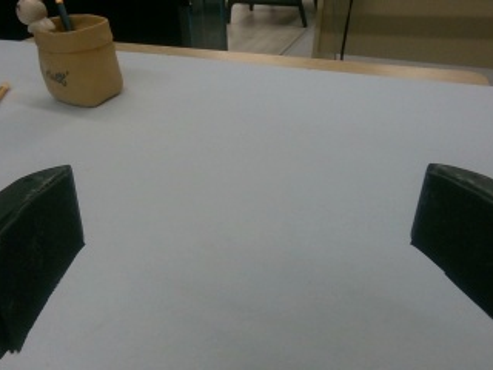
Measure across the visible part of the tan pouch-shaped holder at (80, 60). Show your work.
True span ≈ 8.1 cm
Edges: (40, 69), (115, 52)
Span in the image = sqrt((115 - 40)^2 + (69 - 52)^2) = 77 px
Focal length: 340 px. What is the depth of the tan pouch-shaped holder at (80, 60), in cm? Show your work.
Distance = focal length * true span / span in the image = 340 * 8.1 / 77 = 35.8 cm
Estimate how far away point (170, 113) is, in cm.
33.6
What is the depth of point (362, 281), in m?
0.171
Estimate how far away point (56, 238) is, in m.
0.077
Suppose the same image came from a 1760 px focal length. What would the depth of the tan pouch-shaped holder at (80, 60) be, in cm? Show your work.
Distance = focal length * true span / span in the image = 1760 * 8.1 / 77 = 185.1 cm
